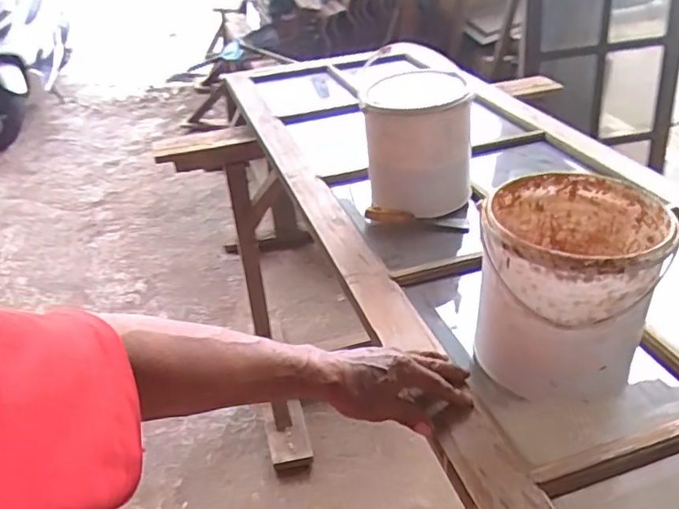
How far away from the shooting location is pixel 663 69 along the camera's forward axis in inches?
88.55

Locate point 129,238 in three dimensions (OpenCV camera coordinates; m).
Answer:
(-0.938, -0.072, 2.544)

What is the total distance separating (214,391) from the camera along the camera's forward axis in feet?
1.53

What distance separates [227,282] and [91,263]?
63.2cm

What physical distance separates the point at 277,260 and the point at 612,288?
1695mm

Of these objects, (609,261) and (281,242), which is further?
(281,242)

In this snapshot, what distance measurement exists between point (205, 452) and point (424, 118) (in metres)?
1.16

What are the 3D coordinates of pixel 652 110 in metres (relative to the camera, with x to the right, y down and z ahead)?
(1.263, -0.581, 2.369)

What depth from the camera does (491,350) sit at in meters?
0.65

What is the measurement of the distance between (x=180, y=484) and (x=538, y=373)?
1.22 metres

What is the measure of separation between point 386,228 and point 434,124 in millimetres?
184

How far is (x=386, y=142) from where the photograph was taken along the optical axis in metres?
0.89

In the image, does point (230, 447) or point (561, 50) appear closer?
point (230, 447)

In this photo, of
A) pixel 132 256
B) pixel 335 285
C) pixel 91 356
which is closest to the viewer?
pixel 91 356

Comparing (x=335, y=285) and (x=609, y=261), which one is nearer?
(x=609, y=261)

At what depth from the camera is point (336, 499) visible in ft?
4.86

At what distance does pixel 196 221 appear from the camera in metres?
2.44

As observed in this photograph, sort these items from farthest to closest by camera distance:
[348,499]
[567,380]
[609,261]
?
[348,499], [567,380], [609,261]

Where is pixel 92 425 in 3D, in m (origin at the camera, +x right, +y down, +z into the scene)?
(-0.145, 0.100, 0.334)

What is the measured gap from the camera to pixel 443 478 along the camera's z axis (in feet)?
4.92

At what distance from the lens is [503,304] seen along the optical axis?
606 mm

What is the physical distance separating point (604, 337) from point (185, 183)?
2.38m

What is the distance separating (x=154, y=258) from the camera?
2.41 meters
